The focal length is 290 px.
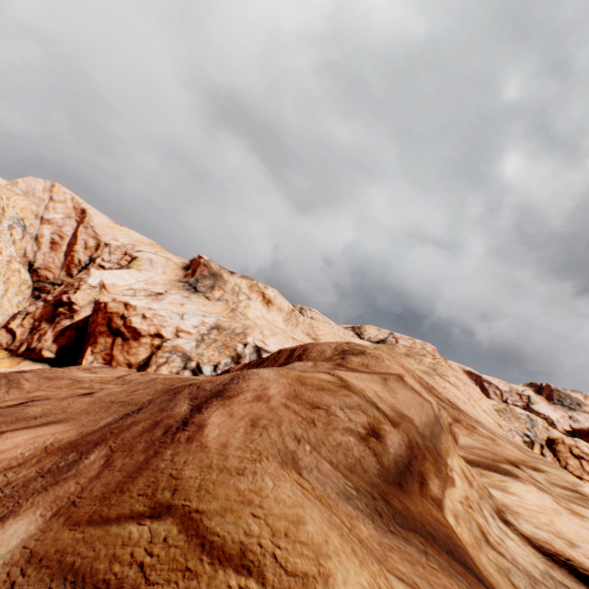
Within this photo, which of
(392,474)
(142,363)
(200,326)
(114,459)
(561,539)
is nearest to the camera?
(114,459)

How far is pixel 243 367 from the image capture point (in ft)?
39.4

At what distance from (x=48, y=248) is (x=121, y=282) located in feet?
45.1

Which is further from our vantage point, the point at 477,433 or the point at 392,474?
the point at 477,433

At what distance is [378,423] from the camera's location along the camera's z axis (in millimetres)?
4723

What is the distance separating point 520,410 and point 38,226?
73158 millimetres

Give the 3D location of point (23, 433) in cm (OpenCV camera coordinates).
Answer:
(-383, 196, 416)

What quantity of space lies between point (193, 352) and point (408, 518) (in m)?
22.3

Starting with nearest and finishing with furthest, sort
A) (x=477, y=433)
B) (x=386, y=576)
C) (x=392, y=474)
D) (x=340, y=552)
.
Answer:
(x=340, y=552) < (x=386, y=576) < (x=392, y=474) < (x=477, y=433)

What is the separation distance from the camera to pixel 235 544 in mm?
2189

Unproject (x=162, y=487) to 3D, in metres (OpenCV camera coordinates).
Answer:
(-1.28, 1.87, 2.85)

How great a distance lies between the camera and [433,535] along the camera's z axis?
131 inches

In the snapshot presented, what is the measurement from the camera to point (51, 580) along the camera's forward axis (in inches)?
88.0

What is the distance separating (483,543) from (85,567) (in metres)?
4.59

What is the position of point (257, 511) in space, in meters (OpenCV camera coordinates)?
(-0.31, 1.78, 2.42)

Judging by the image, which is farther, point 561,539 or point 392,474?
point 561,539

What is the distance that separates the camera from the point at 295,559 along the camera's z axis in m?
2.08

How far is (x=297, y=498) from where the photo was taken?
264cm

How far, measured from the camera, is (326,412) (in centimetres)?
475

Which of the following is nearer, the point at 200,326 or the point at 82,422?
the point at 82,422

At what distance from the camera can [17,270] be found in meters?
31.4

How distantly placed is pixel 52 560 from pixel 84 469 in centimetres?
135

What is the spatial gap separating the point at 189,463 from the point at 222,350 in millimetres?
21423
